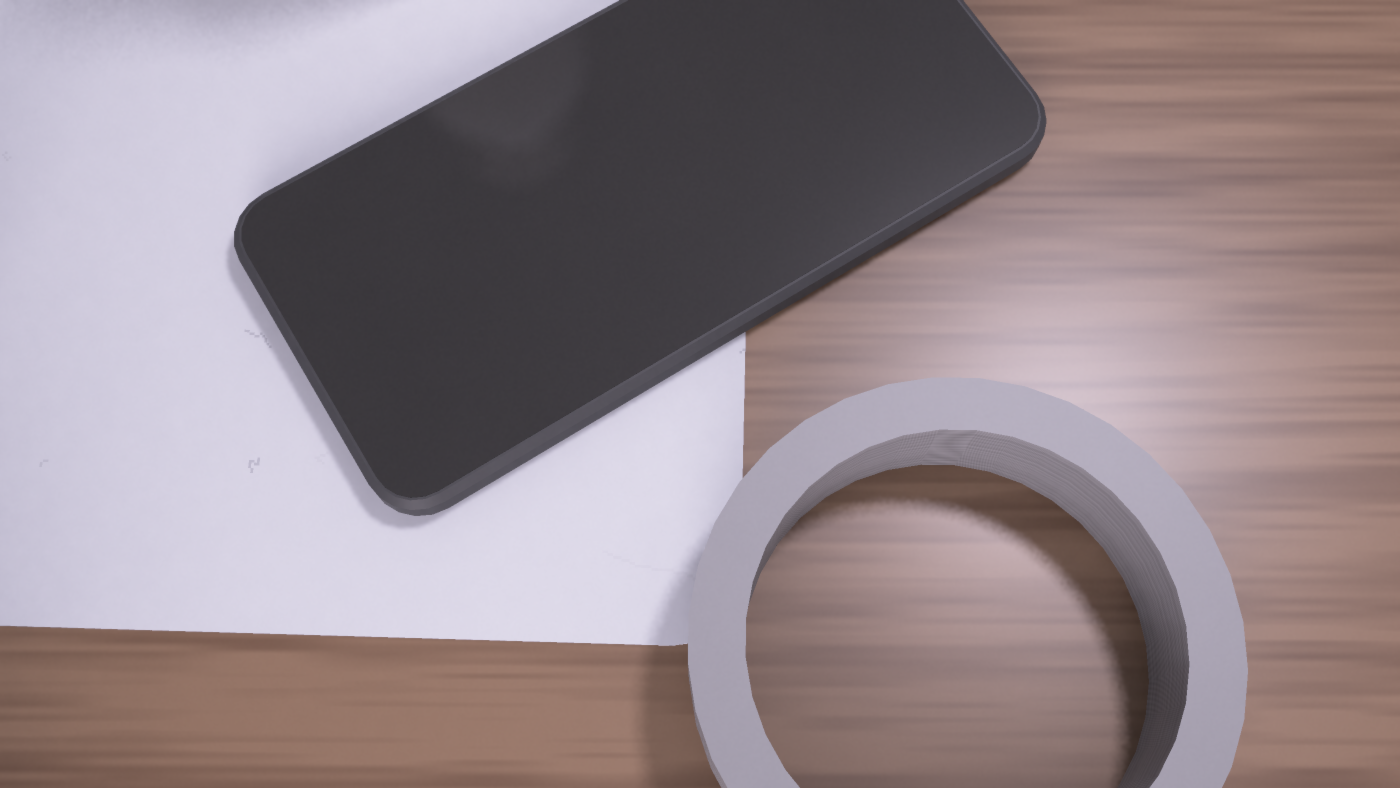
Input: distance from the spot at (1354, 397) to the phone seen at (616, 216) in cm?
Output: roughly 15.1 centimetres
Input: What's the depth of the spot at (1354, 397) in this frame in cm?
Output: The camera is 29.3 centimetres from the spot at (1354, 397).
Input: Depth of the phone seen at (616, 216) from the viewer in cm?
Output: That's 29.5 centimetres.
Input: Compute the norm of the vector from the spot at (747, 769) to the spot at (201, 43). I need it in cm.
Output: Straight line: 19.2 centimetres.
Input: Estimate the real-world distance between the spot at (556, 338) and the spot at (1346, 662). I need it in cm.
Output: Just about 16.1 centimetres.
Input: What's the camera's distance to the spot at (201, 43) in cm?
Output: Depth: 31.7 centimetres.
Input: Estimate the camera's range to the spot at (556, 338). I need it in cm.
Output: 28.7 centimetres from the camera.
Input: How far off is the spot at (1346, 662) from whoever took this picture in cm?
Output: I'd say 27.7 centimetres.
